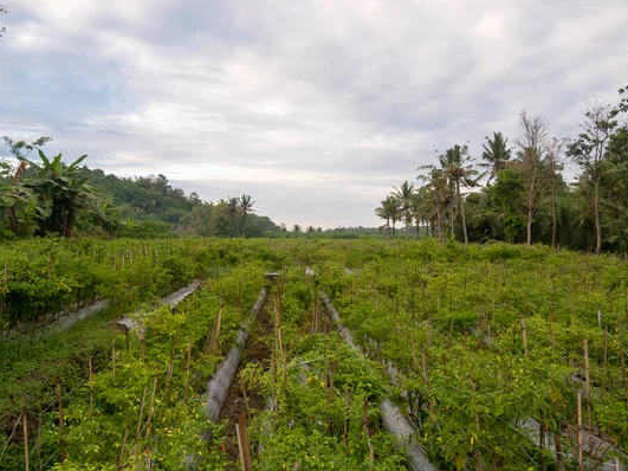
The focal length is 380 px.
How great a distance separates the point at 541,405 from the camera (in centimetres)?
254

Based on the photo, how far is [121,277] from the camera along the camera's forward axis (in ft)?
21.9

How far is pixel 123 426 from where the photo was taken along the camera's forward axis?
2.96 meters

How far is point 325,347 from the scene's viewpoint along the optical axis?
142 inches

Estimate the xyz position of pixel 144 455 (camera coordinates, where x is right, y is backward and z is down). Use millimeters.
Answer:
(-1075, -2341, 1392)

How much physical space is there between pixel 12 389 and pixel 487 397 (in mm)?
4585

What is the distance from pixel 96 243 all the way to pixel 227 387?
31.2 feet

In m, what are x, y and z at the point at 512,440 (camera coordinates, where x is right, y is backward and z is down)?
(1.36, -2.63, 1.41)

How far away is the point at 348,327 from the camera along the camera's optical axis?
5.95 m

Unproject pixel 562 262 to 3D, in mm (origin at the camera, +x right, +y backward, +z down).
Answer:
(8373, -13019, 906)

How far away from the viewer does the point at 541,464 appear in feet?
9.18

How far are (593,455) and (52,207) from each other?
15.4 m

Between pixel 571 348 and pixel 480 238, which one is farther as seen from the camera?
pixel 480 238

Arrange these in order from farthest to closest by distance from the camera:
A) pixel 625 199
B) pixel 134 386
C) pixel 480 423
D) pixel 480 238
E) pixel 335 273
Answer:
pixel 480 238 > pixel 625 199 > pixel 335 273 > pixel 134 386 > pixel 480 423

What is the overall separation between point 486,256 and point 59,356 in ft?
52.1

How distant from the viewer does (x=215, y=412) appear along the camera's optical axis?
14.6ft

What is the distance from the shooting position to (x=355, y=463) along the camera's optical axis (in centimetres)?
240

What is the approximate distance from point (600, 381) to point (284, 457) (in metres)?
3.14

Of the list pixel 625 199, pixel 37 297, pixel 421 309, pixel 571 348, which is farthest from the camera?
pixel 625 199

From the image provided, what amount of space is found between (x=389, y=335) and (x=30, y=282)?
4.93 meters

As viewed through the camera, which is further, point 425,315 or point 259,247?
point 259,247

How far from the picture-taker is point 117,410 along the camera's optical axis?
11.3 feet

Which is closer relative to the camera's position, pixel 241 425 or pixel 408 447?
pixel 241 425
